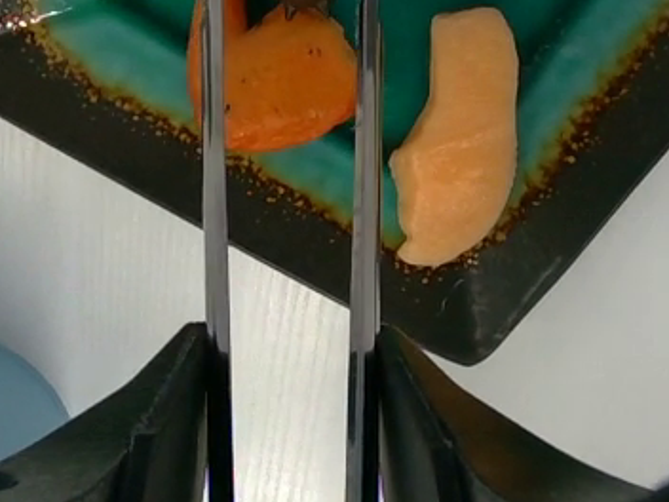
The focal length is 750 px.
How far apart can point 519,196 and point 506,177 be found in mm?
12

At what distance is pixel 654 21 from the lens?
0.686ft

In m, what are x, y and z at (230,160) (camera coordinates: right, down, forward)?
(-0.032, -0.028, 0.230)

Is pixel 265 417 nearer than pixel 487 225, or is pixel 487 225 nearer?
pixel 487 225

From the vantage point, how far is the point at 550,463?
0.081 meters

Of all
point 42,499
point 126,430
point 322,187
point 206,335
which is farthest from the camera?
point 322,187

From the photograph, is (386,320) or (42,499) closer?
(42,499)

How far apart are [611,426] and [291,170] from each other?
16.5 cm

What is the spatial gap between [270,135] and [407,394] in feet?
0.395

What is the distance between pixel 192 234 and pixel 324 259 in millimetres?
51

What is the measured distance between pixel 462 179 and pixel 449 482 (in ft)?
0.511

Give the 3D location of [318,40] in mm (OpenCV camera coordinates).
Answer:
(-5, -58, 203)

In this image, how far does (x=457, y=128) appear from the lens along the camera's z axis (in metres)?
0.218

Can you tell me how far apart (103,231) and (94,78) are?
61 mm

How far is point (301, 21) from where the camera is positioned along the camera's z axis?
0.202 meters

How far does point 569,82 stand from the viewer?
0.220m

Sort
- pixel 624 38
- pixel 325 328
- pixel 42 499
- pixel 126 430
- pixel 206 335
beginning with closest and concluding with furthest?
1. pixel 42 499
2. pixel 126 430
3. pixel 206 335
4. pixel 624 38
5. pixel 325 328

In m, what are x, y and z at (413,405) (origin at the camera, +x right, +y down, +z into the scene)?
(0.011, 0.021, 0.101)

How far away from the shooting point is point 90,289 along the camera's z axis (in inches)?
10.66

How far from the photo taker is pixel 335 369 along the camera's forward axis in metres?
0.285

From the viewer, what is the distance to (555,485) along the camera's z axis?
0.071 meters

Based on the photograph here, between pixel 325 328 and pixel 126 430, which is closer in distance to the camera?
pixel 126 430

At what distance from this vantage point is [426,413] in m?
0.097
